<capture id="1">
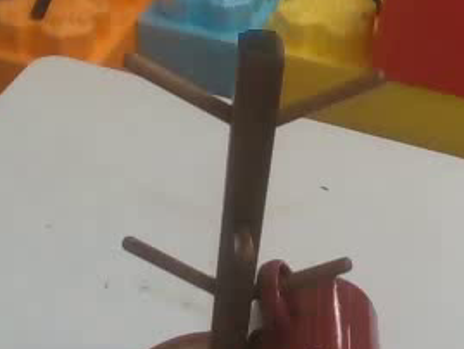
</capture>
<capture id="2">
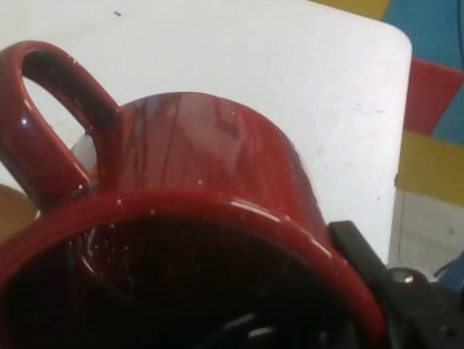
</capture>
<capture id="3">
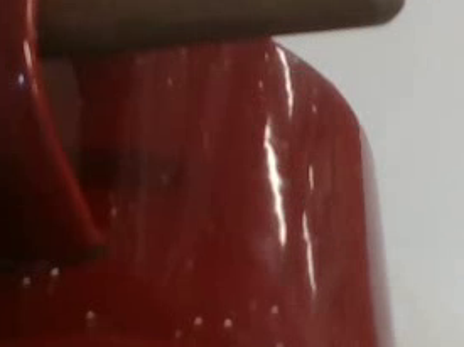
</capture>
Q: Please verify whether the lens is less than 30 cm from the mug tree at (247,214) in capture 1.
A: No
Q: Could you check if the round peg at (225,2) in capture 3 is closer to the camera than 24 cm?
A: Yes
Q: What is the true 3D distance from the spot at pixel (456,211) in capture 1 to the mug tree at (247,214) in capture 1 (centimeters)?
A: Around 39.7 cm
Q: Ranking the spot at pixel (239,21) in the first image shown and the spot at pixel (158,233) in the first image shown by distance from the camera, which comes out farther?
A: The spot at pixel (239,21) in the first image shown
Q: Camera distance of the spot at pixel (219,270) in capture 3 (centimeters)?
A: Around 14.3 cm
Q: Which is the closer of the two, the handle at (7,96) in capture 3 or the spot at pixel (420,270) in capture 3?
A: The handle at (7,96) in capture 3
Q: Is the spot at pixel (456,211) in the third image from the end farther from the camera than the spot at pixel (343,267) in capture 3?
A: Yes
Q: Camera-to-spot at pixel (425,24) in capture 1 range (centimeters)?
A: Around 119.9 cm
